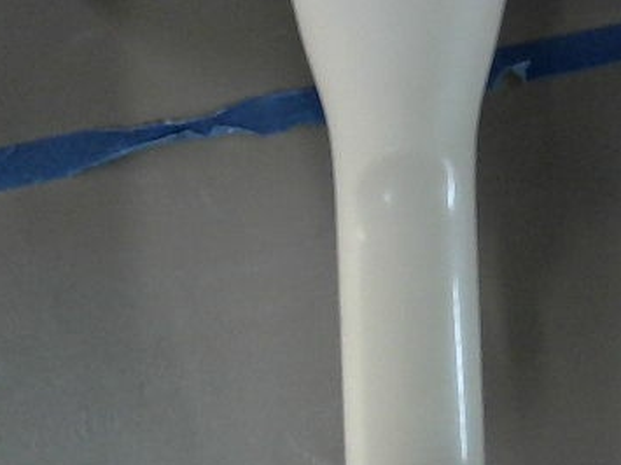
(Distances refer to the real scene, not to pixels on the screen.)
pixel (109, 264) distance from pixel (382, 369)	103 mm
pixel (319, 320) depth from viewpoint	209 mm
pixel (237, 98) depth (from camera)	200 mm
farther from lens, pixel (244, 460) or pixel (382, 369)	pixel (244, 460)
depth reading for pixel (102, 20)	194 mm
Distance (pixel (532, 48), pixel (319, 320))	89 mm
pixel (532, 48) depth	206 mm
